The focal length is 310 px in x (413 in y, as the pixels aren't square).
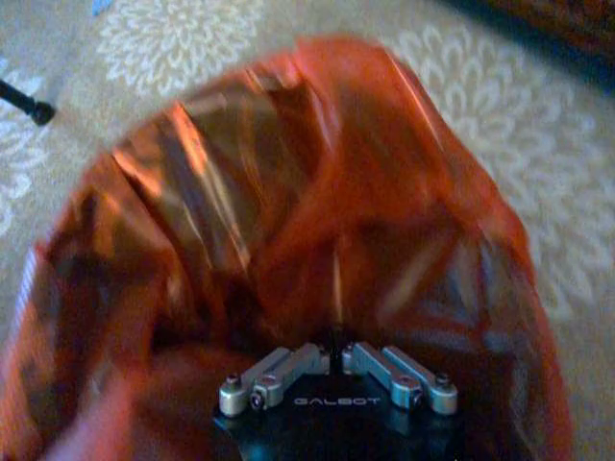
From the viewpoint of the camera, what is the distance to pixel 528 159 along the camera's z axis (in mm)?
458

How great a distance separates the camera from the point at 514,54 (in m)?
0.528

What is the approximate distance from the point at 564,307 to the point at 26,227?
741 millimetres

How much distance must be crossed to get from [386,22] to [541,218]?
36.0 centimetres

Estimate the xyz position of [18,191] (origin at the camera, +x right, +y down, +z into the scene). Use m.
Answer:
(-0.456, -0.054, 0.485)

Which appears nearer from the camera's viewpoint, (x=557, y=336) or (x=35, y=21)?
(x=557, y=336)

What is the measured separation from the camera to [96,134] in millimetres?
524

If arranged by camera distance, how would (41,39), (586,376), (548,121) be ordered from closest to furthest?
(586,376) → (548,121) → (41,39)

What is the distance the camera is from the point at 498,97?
1.637ft

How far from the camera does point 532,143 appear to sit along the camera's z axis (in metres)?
0.467

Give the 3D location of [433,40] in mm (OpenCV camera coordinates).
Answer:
(216, -259, 547)

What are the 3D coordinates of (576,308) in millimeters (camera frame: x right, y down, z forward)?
(323, 65, 379)

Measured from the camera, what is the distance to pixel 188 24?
0.623m

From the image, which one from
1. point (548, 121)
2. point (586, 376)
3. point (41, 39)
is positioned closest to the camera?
point (586, 376)

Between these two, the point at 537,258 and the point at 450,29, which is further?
the point at 450,29

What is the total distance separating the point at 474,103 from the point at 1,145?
78.2 centimetres

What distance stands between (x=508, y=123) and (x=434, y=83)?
122 millimetres

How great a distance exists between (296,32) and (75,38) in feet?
1.468

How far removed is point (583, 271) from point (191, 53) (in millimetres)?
673

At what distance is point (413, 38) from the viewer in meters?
0.551

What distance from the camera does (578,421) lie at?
1.104 feet

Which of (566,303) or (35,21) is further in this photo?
(35,21)

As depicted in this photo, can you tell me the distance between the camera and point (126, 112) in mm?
541
